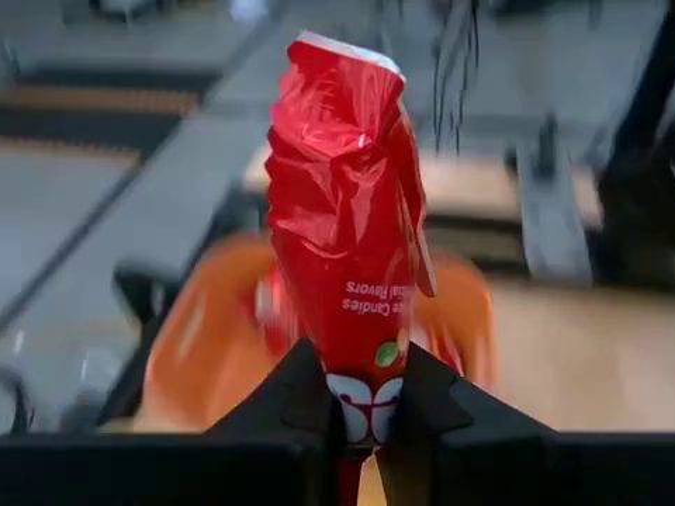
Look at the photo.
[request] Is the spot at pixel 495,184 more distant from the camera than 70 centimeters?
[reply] no
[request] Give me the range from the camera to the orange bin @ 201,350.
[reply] around 32.7 centimeters
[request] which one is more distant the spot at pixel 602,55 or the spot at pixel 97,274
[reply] the spot at pixel 602,55
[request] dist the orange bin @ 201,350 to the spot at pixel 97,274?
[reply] around 157.3 centimeters
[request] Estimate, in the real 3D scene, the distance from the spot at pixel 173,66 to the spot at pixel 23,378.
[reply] around 237.6 centimeters
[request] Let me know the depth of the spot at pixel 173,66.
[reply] around 305.2 centimeters
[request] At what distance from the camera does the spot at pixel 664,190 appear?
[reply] around 32.5 centimeters
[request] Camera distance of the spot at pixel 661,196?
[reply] around 32.9 centimeters
